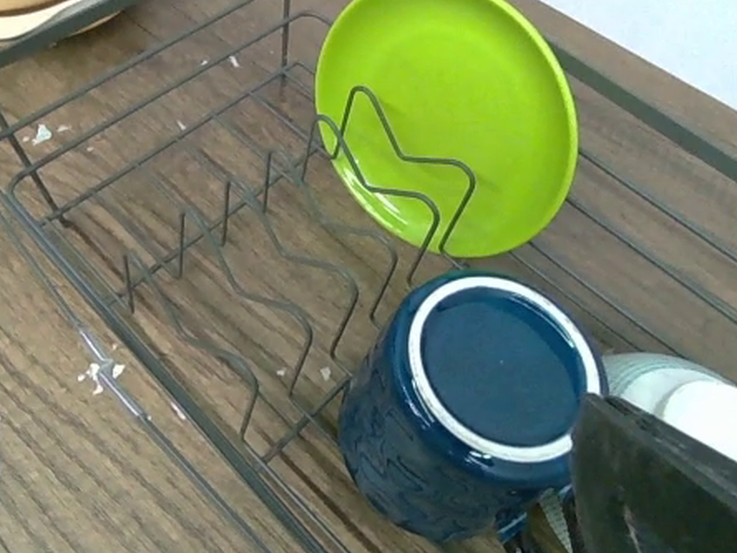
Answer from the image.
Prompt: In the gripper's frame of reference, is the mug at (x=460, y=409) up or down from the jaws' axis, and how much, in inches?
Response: Down: 3.3 inches

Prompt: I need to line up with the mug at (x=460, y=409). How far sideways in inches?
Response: Right: 2.4 inches

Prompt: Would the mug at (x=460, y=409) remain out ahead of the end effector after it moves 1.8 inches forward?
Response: Yes

